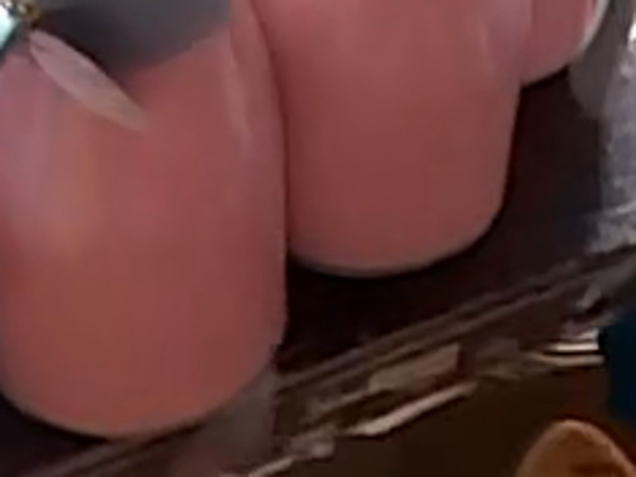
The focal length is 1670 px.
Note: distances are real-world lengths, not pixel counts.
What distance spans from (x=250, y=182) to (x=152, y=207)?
94 millimetres

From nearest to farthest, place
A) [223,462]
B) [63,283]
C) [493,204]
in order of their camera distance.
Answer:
[63,283]
[223,462]
[493,204]

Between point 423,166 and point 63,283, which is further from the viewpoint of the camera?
point 423,166

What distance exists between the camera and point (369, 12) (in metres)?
0.716

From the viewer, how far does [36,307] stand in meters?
0.650

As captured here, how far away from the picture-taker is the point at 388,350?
763 millimetres

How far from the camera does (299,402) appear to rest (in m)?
0.752

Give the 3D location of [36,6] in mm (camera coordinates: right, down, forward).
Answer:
(-96, -79, 564)

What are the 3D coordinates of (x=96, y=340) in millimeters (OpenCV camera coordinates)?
(-90, 41, 674)

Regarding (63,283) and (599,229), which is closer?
(63,283)

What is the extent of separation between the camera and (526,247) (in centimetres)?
79.9

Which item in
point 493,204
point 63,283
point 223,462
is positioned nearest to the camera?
point 63,283

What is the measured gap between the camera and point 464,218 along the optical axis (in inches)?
33.04

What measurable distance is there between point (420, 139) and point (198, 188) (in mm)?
134

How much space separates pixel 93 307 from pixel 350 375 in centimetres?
14.4

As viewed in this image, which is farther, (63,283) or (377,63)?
(377,63)

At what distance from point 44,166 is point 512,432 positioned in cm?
81.5

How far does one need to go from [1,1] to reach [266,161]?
22.3 cm

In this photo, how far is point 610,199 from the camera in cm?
83.2

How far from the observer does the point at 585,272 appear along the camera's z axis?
0.800 m

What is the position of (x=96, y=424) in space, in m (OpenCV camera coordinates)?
(-0.093, 0.078, 0.697)

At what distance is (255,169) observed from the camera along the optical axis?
0.751m

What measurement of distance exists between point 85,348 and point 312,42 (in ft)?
0.559
